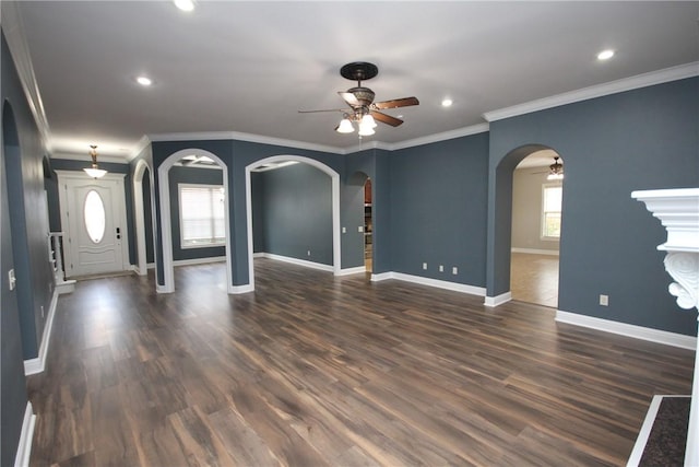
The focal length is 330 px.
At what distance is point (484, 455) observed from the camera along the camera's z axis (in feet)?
6.48

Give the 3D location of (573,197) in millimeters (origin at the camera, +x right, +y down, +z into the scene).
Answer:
(2773, -445, 4027)

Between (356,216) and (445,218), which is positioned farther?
(356,216)

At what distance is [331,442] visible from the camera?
6.92ft

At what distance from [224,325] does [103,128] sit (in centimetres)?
386

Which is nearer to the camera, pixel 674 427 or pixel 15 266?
pixel 674 427

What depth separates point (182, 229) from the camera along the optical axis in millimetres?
9133

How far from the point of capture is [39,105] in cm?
413

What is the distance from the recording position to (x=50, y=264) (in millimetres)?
5340

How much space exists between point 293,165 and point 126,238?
464 centimetres

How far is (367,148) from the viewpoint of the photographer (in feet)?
22.4

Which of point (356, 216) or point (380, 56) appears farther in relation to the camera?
point (356, 216)

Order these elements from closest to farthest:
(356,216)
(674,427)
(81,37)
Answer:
(674,427), (81,37), (356,216)

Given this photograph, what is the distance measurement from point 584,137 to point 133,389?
5404 millimetres

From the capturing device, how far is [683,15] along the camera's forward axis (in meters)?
2.39

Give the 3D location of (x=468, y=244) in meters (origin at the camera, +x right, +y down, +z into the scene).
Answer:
(2.08, 0.19, 5.72)

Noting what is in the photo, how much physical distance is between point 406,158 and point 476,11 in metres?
4.32

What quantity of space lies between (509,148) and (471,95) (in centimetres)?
109

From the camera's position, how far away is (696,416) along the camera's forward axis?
4.41ft

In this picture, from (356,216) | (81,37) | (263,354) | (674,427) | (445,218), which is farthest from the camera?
(356,216)

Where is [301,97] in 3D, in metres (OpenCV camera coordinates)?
(-0.58, -1.64, 3.95)

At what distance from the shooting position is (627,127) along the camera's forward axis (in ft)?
11.9

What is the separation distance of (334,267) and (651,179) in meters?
5.57
